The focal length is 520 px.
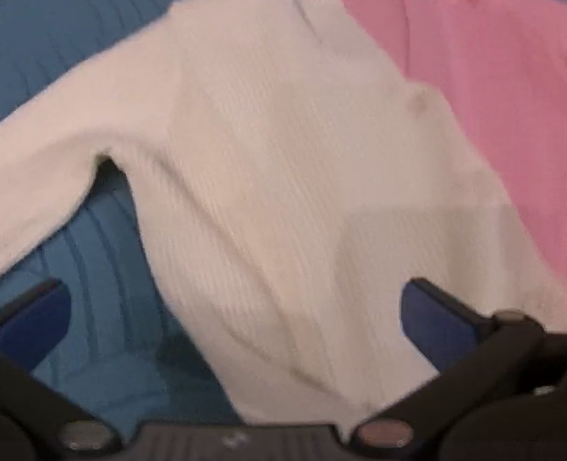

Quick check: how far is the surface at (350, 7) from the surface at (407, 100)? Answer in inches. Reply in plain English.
Measured in 3D, the distance from the surface at (350, 7) to the surface at (407, 100) is 4.8 inches.

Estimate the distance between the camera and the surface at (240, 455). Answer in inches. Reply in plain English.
From the lens, the surface at (240, 455) is about 2.4 inches away.

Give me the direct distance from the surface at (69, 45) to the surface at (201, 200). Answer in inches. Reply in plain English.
The vector from the surface at (69, 45) to the surface at (201, 200) has a length of 9.1 inches.

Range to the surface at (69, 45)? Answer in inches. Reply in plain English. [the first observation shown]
The surface at (69, 45) is at a depth of 14.7 inches.

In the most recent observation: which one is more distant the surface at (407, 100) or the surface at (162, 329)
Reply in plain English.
Of the surface at (407, 100) and the surface at (162, 329), the one with the larger depth is the surface at (407, 100).

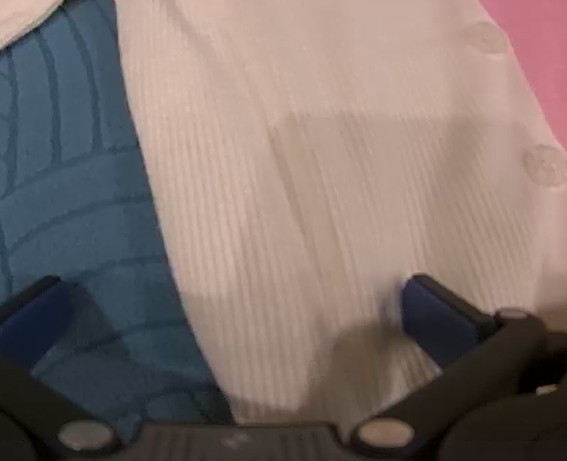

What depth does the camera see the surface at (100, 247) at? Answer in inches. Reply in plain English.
The camera sees the surface at (100, 247) at a depth of 6.2 inches.

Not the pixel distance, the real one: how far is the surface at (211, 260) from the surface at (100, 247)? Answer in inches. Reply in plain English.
Measured in 3D, the distance from the surface at (211, 260) to the surface at (100, 247) is 1.5 inches.

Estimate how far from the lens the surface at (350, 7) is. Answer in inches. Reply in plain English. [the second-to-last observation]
The z-distance from the camera to the surface at (350, 7) is 14.0 inches.

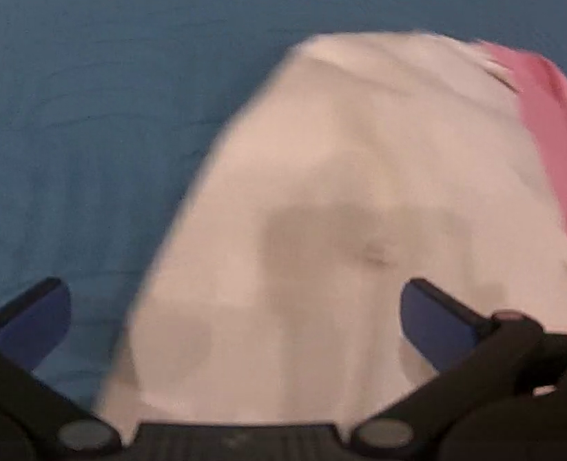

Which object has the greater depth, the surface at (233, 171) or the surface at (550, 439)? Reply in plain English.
In this photo, of the surface at (233, 171) and the surface at (550, 439), the more distant one is the surface at (233, 171).

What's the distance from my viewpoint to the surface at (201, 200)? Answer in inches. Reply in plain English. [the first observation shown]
The distance from the camera to the surface at (201, 200) comes out to 9.5 inches.

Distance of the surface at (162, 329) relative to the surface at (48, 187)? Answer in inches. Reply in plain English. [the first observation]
Measured in 3D, the distance from the surface at (48, 187) to the surface at (162, 329) is 4.3 inches.

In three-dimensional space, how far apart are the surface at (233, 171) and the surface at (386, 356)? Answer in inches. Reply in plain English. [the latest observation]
Measured point to point, the surface at (233, 171) and the surface at (386, 356) are 4.3 inches apart.

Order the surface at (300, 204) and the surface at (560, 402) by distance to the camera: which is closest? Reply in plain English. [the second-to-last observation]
For the surface at (300, 204) versus the surface at (560, 402), closer to the camera is the surface at (560, 402).

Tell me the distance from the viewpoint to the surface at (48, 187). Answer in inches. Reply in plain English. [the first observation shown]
The distance from the camera to the surface at (48, 187) is 9.9 inches.

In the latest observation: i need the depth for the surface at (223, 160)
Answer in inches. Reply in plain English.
The distance between the lens and the surface at (223, 160) is 9.5 inches.

